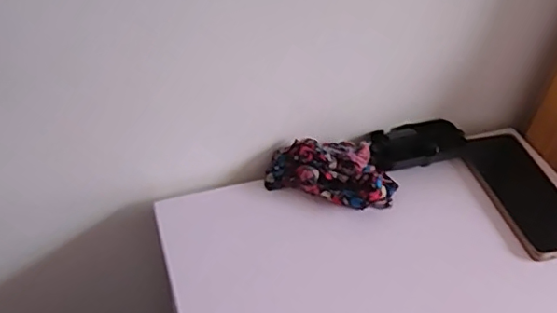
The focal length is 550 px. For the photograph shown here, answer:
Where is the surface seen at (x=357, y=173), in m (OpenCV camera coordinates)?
(0.081, 0.018, 0.555)

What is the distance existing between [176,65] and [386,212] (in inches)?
10.09

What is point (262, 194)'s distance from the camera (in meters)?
0.572

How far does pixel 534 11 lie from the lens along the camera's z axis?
56.4 cm

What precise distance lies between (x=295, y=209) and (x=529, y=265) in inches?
9.18

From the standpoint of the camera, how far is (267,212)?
56.5cm

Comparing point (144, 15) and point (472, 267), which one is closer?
point (144, 15)

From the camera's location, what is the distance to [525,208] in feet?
2.091

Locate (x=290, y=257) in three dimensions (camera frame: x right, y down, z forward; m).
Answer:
(0.013, 0.102, 0.556)

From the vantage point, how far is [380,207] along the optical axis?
22.09 inches

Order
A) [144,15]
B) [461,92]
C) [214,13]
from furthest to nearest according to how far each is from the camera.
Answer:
1. [461,92]
2. [214,13]
3. [144,15]

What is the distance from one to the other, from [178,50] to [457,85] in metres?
0.316

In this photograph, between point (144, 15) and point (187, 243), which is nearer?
point (144, 15)

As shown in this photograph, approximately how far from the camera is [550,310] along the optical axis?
0.487 metres

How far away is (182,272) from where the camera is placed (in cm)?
53.7

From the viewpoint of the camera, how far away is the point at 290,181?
56.4cm

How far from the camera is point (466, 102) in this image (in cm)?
63.2

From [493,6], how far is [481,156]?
0.593 feet

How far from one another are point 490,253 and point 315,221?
174 millimetres

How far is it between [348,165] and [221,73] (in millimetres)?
159

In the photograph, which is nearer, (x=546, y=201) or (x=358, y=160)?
(x=358, y=160)

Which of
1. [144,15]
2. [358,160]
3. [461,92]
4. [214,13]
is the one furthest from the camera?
[461,92]

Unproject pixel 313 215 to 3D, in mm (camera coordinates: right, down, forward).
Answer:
(37, 61, 566)
